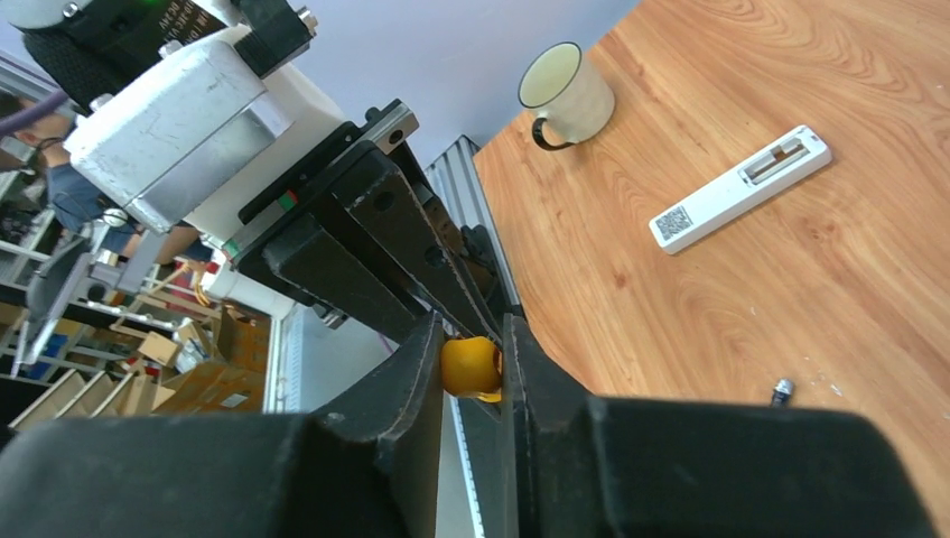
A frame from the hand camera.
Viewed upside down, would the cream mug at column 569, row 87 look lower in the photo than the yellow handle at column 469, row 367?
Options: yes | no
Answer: yes
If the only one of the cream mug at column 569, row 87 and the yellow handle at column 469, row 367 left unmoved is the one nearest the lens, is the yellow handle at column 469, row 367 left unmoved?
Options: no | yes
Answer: yes
